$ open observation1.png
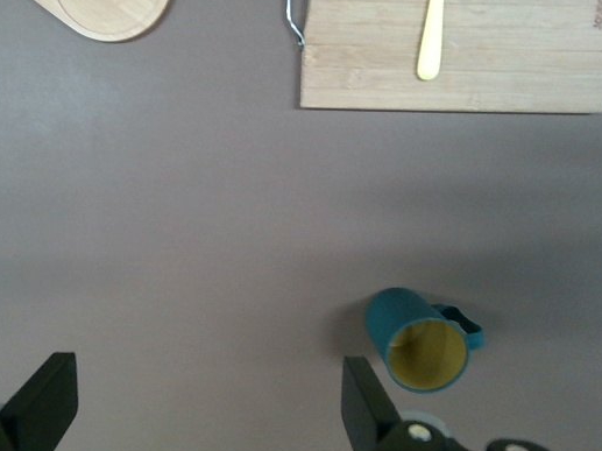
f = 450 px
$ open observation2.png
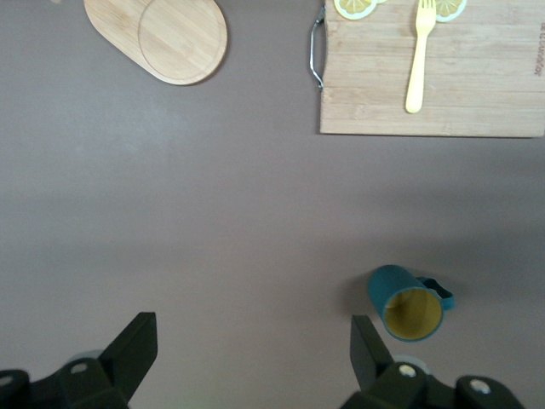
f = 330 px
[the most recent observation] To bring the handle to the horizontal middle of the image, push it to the left.
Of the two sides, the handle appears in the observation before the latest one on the right.
